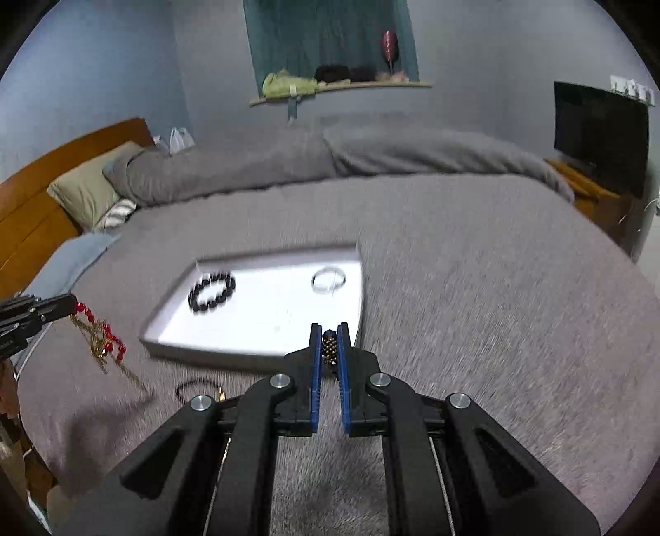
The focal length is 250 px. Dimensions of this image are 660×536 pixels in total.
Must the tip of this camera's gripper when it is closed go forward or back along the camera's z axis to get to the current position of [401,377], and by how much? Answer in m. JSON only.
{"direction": "forward", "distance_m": 0.085}

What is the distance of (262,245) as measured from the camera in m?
0.471

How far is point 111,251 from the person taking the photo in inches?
25.14

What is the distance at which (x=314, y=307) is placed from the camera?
0.315 m

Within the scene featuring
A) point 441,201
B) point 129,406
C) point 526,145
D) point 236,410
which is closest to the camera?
point 236,410

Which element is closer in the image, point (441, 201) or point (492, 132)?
point (441, 201)

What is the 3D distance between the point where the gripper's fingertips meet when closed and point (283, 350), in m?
0.156

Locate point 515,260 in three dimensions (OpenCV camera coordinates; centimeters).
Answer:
(28.4, -1.5, 30.5)

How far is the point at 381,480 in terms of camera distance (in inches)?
5.50

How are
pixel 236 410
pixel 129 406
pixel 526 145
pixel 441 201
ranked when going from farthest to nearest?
1. pixel 526 145
2. pixel 441 201
3. pixel 129 406
4. pixel 236 410

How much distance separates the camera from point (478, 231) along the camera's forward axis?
0.385 metres

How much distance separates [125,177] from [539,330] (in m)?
1.463

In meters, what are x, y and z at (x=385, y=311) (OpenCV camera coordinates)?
(0.068, 0.047, 0.287)

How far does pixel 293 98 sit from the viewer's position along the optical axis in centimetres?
182.6

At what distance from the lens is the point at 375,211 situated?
50.3 cm

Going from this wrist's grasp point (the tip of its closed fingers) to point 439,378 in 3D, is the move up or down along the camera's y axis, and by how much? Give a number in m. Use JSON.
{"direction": "down", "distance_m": 0.063}

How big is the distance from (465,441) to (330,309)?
260 mm

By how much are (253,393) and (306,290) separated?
274mm

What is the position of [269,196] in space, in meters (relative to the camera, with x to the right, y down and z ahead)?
(-0.162, -0.214, 0.690)

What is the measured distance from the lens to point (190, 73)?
1628 mm

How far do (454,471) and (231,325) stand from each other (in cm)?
31.5

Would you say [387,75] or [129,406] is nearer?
[129,406]

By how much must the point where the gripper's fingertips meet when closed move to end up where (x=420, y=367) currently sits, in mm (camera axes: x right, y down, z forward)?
(88, 56, 89)

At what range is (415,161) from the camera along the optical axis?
25.67 inches

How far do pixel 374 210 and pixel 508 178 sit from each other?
45.7 centimetres

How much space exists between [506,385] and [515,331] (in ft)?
0.234

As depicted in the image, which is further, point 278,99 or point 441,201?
point 278,99
